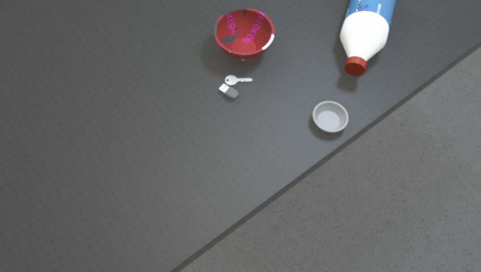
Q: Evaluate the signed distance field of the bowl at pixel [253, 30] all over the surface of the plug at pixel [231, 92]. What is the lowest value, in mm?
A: 41
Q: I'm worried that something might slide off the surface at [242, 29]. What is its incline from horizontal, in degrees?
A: 46
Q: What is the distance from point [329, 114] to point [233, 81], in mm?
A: 153
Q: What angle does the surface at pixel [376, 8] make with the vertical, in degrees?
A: 81
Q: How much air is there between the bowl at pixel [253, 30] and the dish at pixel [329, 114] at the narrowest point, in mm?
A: 113
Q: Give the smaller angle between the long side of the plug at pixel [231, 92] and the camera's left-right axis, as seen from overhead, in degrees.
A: 37
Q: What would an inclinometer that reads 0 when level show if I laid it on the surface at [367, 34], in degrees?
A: 28
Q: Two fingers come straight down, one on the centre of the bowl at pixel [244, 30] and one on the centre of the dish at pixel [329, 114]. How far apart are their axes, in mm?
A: 182
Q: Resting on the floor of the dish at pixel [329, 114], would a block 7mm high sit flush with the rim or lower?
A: yes
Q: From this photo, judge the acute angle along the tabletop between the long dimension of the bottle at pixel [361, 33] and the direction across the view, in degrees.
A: 71
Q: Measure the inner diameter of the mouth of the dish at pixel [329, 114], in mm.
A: 46
